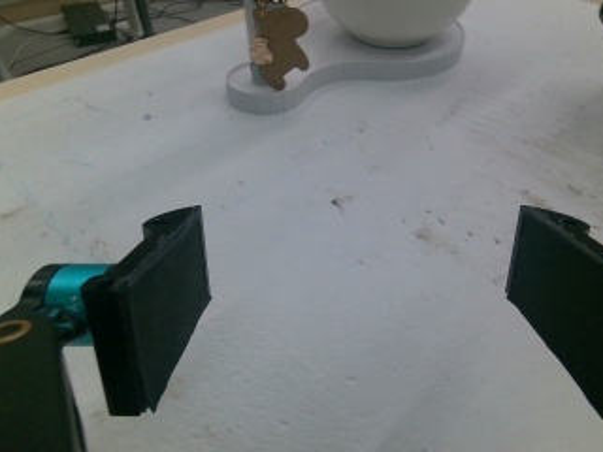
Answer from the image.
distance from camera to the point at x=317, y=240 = 21.2 centimeters
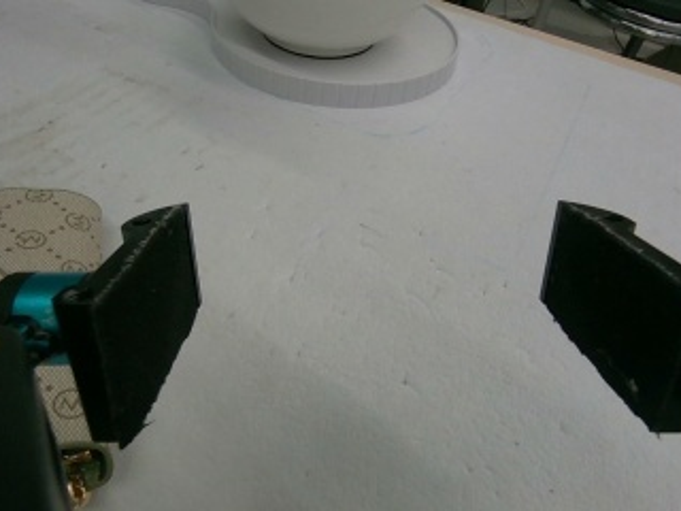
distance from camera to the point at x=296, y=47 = 27.1 centimeters
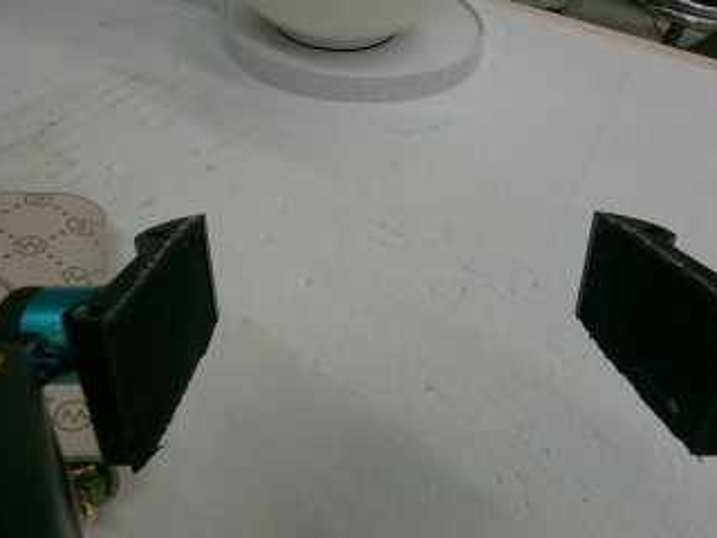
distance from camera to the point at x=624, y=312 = 9.5 centimeters
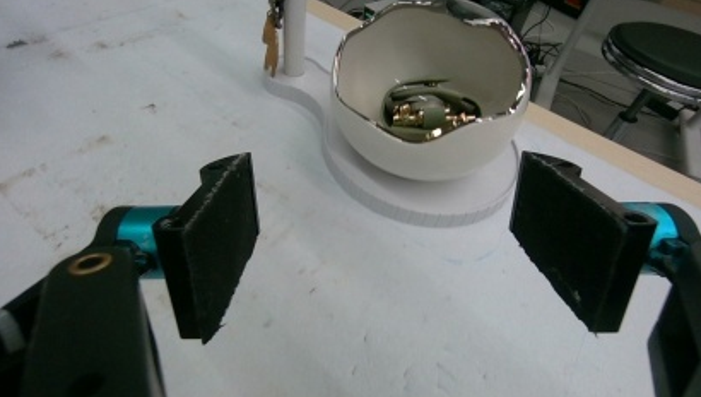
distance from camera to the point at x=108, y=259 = 6.9 centimeters
